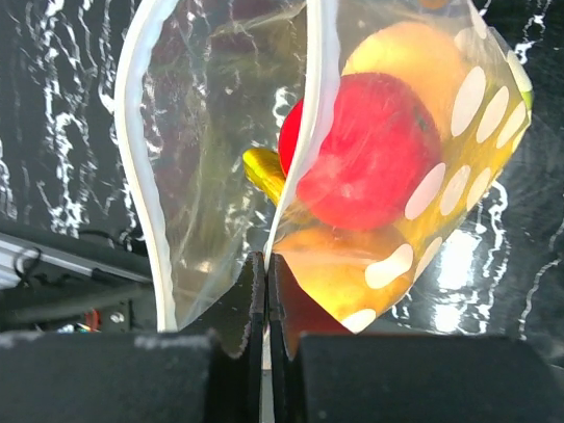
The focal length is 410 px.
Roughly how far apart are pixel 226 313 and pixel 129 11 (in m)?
0.43

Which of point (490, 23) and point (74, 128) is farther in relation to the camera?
point (74, 128)

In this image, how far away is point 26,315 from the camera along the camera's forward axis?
0.21 m

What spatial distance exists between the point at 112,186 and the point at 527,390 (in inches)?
19.65

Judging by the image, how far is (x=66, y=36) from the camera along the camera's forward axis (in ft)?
1.51

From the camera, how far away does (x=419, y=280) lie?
1.173ft

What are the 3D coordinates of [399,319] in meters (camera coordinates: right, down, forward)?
(0.106, 0.098, 0.372)

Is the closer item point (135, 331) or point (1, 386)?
point (1, 386)

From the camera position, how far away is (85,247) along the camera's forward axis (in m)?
0.52

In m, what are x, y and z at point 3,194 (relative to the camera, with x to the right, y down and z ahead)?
(-0.398, -0.024, 0.566)

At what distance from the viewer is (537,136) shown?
302 mm

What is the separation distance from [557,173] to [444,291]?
126 millimetres

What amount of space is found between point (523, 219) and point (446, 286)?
0.265ft

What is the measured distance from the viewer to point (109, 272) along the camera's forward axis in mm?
511

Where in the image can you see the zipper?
(132, 155)

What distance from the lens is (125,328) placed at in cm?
50.5

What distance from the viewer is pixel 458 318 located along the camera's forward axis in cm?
35.1

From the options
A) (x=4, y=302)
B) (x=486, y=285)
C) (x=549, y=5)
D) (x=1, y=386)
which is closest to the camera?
(x=1, y=386)
